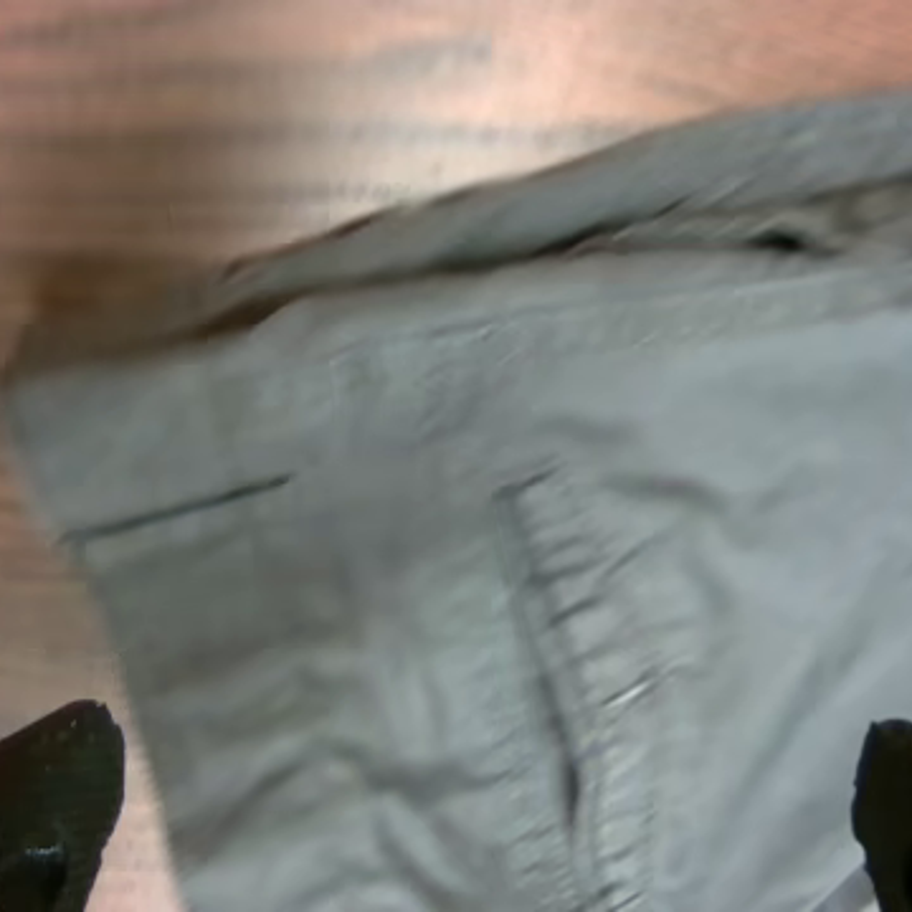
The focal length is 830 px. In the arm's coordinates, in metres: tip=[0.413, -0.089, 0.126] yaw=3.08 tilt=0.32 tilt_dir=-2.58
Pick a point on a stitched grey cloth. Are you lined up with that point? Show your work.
Stitched grey cloth: at (753, 439)
Spot straight below the gripper: (358, 454)
Error right in the image ≈ 0.119 m
Error up in the image ≈ -0.002 m
Image right, in the arm's axes = (cos(yaw), sin(yaw)) = (cos(3.08), sin(3.08)) = (-0.998, 0.062)
Image up, in the arm's axes = (-sin(yaw), cos(yaw)) = (-0.062, -0.998)
Move = error right × image right + error up × image up = 0.119 × (-0.998, 0.062) + (-0.002) × (-0.062, -0.998) = (-0.119, 0.009) m
Target = tip + move = (0.413, -0.089) + (-0.119, 0.009) = (0.294, -0.080) m
Length of the move = √((-0.119)² + 0.009²) = 0.119 m
Lined up (within 0.02 m)? 0.119 ≥ 0.02, so no
